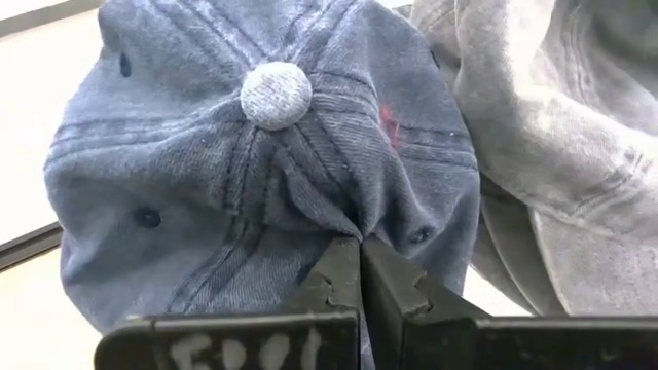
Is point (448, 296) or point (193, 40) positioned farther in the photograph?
point (193, 40)

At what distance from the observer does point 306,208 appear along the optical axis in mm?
97

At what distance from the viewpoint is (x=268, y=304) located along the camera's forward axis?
0.326 ft

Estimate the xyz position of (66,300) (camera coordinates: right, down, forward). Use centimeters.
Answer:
(-27.1, 11.5, 33.6)

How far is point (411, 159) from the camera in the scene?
112mm

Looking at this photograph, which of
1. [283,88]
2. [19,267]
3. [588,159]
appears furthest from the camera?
[19,267]

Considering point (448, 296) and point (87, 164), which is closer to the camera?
point (448, 296)

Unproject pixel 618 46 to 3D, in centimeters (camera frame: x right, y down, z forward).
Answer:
(13.2, -6.5, 15.1)

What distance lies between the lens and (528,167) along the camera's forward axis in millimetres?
139

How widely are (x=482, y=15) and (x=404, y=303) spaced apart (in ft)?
0.378

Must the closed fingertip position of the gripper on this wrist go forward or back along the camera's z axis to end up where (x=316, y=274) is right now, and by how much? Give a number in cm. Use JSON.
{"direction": "back", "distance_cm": 3.5}

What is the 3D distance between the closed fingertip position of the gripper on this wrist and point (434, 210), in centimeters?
2.7

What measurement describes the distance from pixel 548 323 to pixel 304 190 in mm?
71

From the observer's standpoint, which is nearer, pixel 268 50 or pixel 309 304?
pixel 309 304

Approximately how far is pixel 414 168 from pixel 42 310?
16.04 inches

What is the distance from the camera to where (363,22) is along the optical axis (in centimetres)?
10.7

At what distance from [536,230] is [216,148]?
0.152 meters

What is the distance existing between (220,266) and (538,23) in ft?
0.490

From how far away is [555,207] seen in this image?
14.9 centimetres

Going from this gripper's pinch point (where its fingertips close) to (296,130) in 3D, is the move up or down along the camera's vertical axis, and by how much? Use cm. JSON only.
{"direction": "up", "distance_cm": 3.6}

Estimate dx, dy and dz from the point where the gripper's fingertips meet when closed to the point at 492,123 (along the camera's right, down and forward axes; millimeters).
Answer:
(56, -46, 27)

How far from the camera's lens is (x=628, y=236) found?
15.0cm

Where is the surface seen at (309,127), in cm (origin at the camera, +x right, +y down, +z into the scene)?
(-0.6, -1.7, 9.6)

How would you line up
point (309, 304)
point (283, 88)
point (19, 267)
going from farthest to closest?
point (19, 267) > point (283, 88) > point (309, 304)

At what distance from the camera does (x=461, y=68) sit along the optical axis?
137 millimetres

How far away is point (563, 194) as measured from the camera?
143 mm
